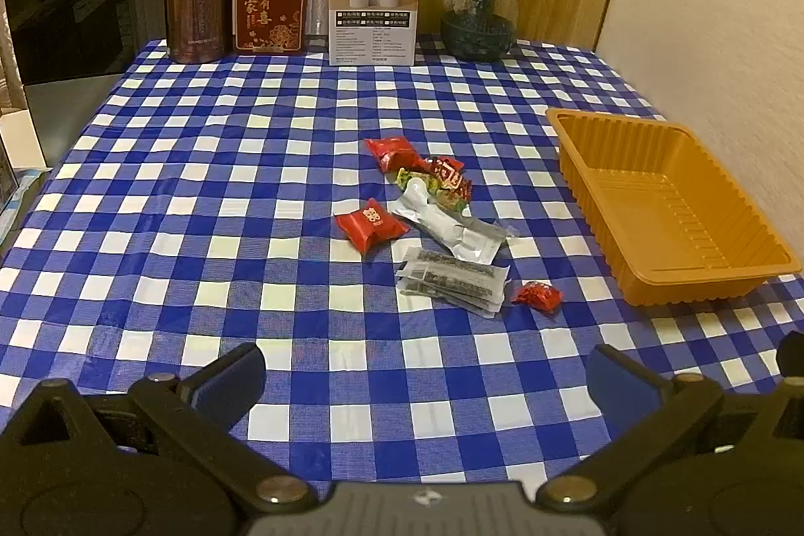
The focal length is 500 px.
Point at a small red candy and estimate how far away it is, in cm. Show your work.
Pixel: (536, 298)
Opposite edges: (517, 287), (561, 305)
Size in pixels = √((561 - 517)² + (305 - 287)²) = 48 px
Actual size ≈ 4.0 cm
Distance from the camera = focal length · actual size / size in pixels = 500 · 4.0 / 48 = 41.7 cm
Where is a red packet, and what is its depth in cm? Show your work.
Pixel: (371, 222)
Opposite edges: (363, 206), (381, 243)
Size in pixels = √((381 - 363)² + (243 - 206)²) = 41 px
Actual size ≈ 3.5 cm
Distance from the camera = focal length · actual size / size in pixels = 500 · 3.5 / 41 = 42.7 cm
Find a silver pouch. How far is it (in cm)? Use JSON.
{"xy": [450, 220], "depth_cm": 43.9}
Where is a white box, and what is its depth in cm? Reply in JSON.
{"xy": [375, 2], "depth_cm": 66.5}
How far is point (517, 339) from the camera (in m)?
0.37
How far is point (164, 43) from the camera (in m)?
0.73
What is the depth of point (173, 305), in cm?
35.4
